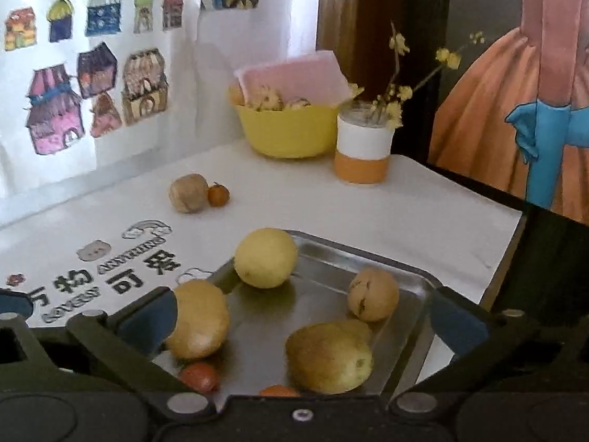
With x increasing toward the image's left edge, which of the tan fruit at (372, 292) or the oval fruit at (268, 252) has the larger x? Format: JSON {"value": "the oval fruit"}
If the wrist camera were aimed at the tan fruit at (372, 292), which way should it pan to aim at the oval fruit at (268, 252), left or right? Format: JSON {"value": "left"}
